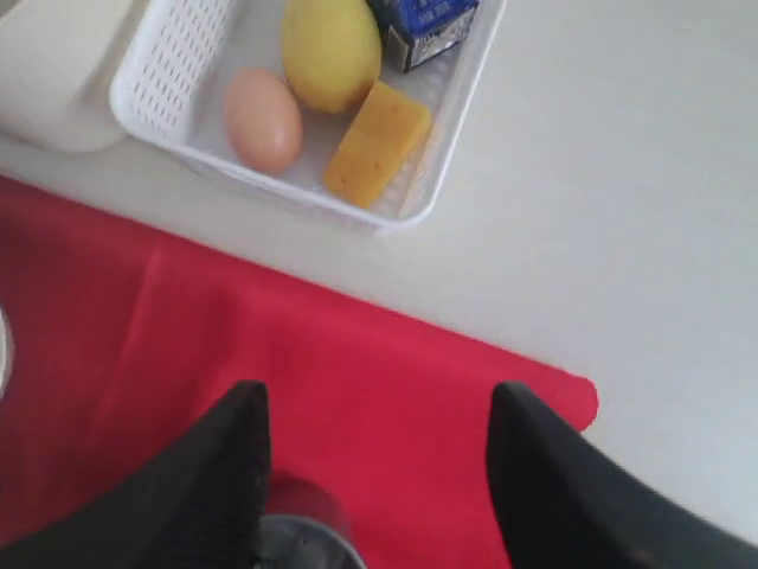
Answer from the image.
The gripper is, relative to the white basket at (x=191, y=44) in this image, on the right.
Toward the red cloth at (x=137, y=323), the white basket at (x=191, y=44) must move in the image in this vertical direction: down.
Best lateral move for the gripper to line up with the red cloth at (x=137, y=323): left.
